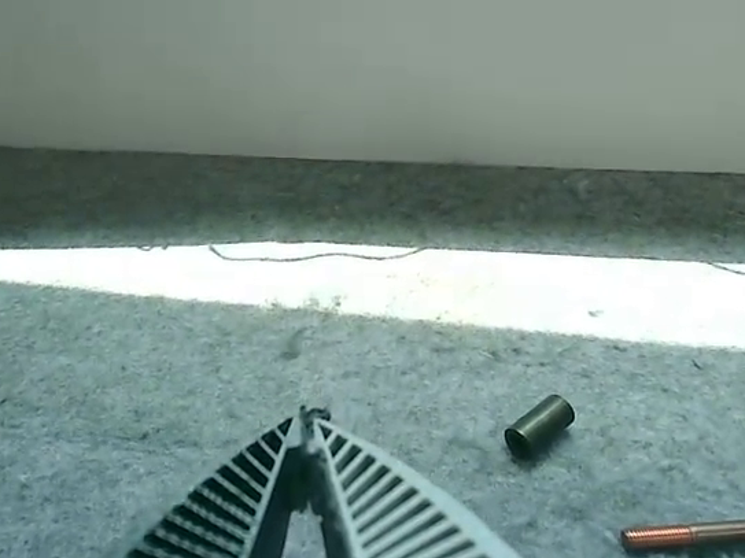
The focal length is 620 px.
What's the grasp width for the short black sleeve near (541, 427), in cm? 1.7 cm
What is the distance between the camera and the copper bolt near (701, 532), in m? 0.272 m
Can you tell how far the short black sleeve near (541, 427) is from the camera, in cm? 30.6 cm
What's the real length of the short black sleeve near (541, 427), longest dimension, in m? 0.037 m
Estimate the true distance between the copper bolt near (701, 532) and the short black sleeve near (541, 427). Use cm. 8.0 cm
